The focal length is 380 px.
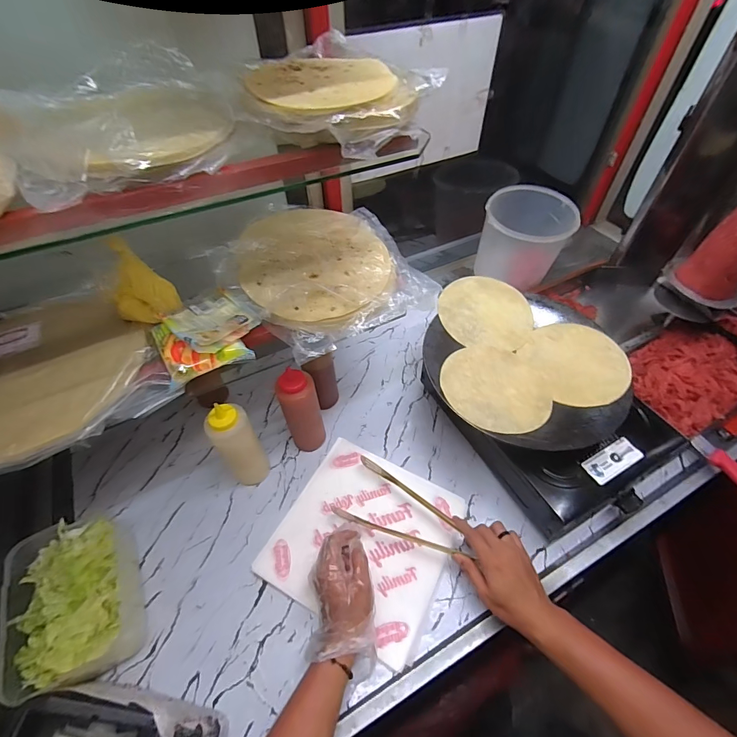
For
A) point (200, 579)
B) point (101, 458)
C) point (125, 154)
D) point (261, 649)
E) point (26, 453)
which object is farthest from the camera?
point (101, 458)

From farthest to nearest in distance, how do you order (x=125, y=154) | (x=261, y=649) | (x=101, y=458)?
(x=101, y=458), (x=261, y=649), (x=125, y=154)

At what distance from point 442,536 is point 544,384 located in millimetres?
295

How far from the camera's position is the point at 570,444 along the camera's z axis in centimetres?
54.8

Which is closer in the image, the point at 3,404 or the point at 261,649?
the point at 3,404

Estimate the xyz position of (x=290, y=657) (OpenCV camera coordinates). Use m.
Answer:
(-0.105, 0.387, 0.506)

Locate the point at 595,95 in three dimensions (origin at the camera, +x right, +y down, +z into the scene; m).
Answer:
(0.589, -0.708, 0.980)

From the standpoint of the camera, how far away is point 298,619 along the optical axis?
0.535m

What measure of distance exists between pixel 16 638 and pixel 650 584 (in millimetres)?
1668

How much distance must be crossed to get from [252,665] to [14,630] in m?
0.292

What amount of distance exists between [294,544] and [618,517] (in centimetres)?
52.0

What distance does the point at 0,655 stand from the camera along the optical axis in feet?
1.447

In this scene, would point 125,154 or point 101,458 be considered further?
point 101,458

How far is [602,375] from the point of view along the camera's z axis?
62.2 centimetres

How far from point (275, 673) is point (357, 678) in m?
0.108

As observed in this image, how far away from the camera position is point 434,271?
3.451 ft

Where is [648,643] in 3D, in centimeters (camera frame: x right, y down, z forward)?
(93.3, 91.8, 125.8)

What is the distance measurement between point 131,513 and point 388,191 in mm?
965

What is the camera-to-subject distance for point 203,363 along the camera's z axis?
46.6 centimetres

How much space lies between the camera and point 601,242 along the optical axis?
1086mm

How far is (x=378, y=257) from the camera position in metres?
0.569

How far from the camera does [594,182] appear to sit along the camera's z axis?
1045 mm
